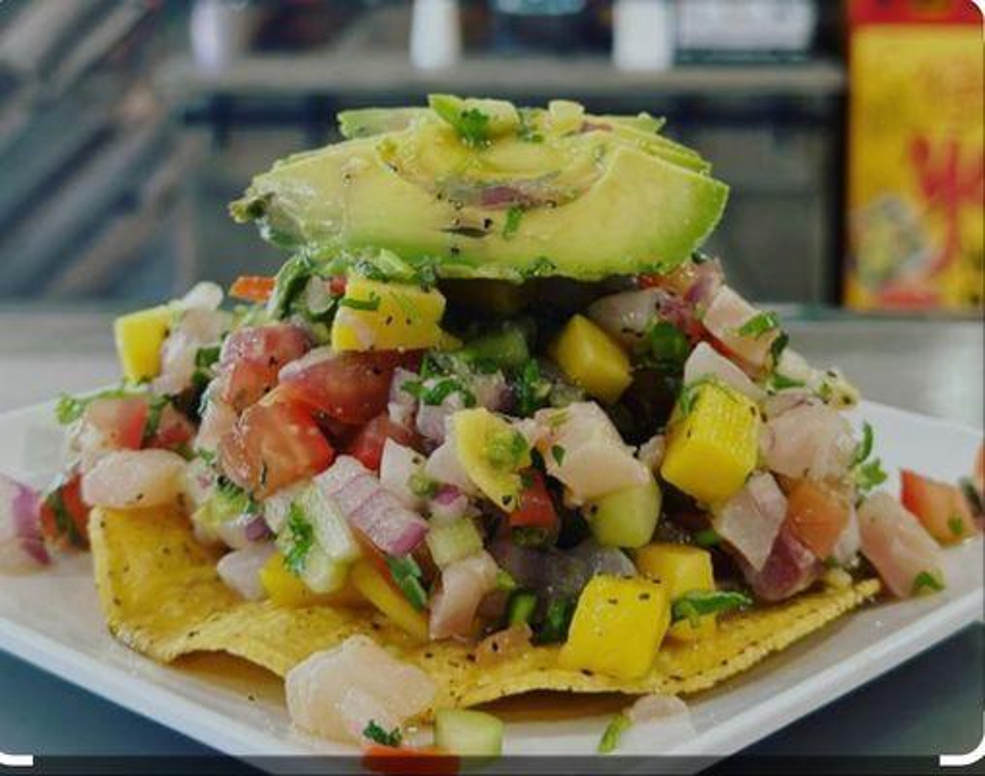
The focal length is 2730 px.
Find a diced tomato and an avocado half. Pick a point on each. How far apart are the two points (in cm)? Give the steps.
Diced tomato: pixel (348, 385), depth ≈ 48.9 cm
Avocado half: pixel (491, 193), depth ≈ 48.7 cm
Gap across the image ≈ 4.3 cm
Depth gap = 48.9 − 48.7 = 0.2 cm
Straight-line distance = √(gap across the image² + depth gap²) = √(4.3² + 0.2²) = 4.3 cm
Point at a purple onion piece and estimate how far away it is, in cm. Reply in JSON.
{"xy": [388, 524], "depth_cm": 46.6}
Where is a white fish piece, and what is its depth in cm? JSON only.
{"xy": [355, 691], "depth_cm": 43.2}
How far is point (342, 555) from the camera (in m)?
0.469
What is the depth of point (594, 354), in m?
0.489
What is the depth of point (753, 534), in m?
0.486
